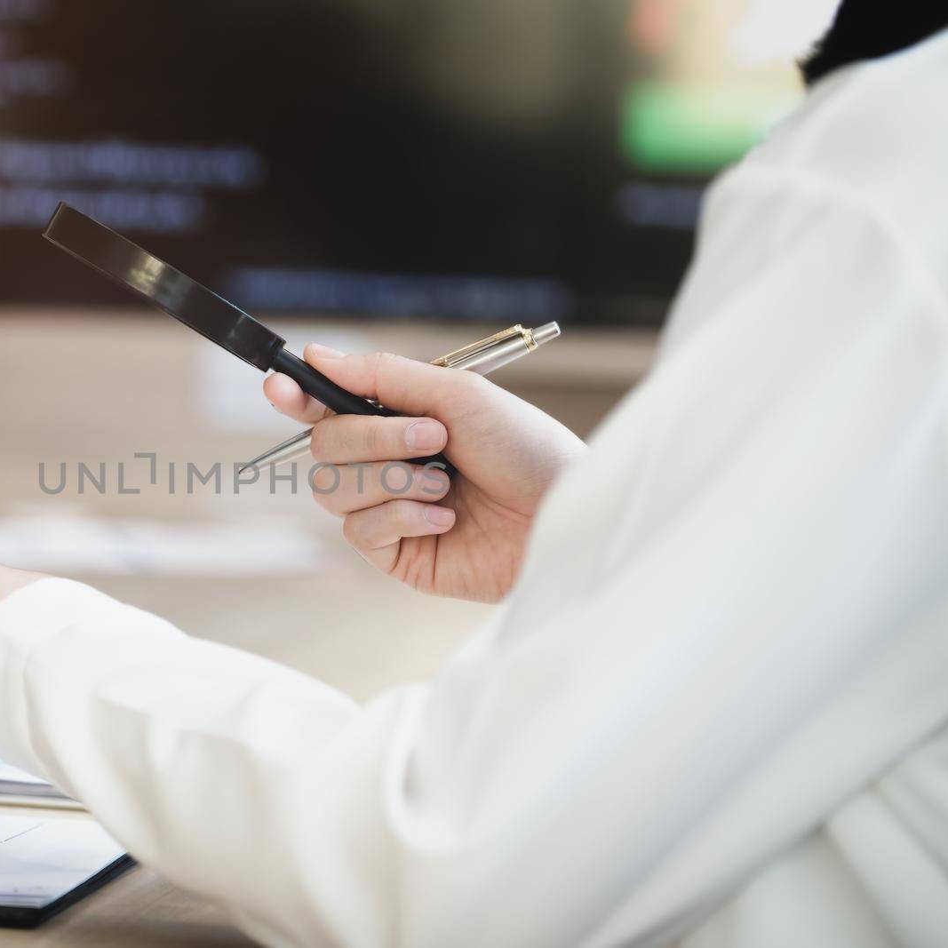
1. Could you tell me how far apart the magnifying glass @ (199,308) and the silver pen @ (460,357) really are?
~6.7 inches
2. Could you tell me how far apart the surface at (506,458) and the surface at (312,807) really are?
~11.6 inches
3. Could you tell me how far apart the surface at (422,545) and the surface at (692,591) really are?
~14.1 inches
